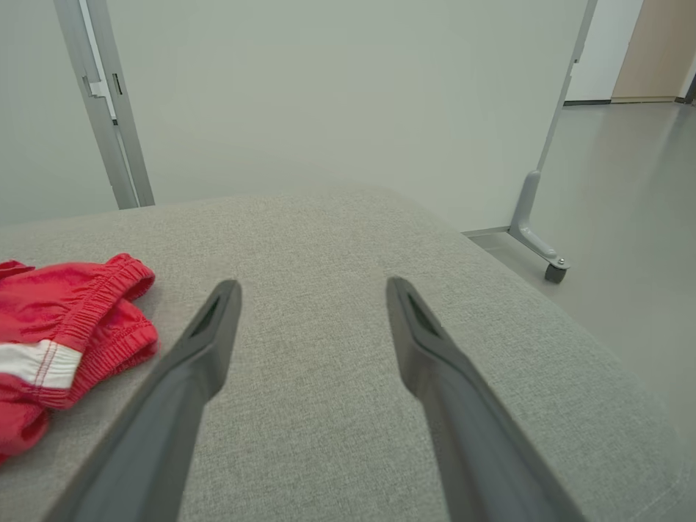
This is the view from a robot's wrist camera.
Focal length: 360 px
Looking through the camera, pixel column 87, row 361 is about 19.3cm away.
The real-world distance between pixel column 507, row 156 and pixel column 233, row 308 is approximately 103.5cm.
Measured from the camera, pixel column 575, row 216 is 141.7cm away.
A straight line from pixel column 575, row 216 to pixel column 528, row 174 would be 50.7cm long.
The distance between the camera and pixel column 667, row 186 comes out to 169.6cm.
Pixel column 407, row 247 and pixel column 667, row 186 are 188.1cm apart.
When pixel column 407, row 247 and pixel column 507, row 156 are compared by distance to the camera, the closer is pixel column 407, row 247.
Pixel column 528, row 174 lies at roughly 104.6cm from the camera.
